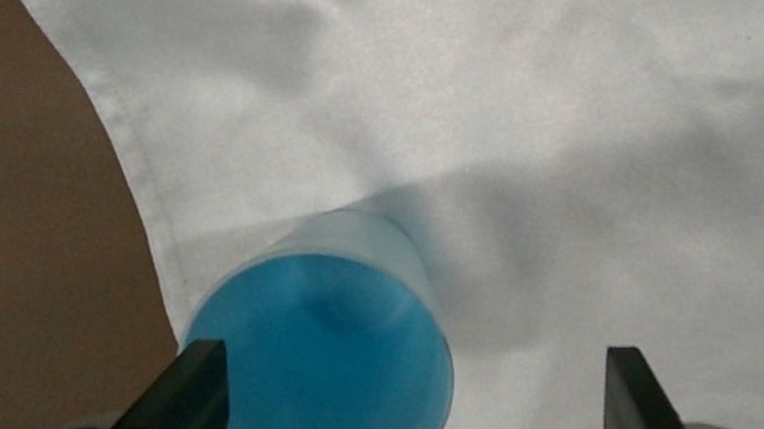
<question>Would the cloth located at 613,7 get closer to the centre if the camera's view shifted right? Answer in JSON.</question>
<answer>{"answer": "yes"}</answer>
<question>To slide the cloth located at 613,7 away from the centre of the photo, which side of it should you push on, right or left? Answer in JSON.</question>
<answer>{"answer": "left"}</answer>
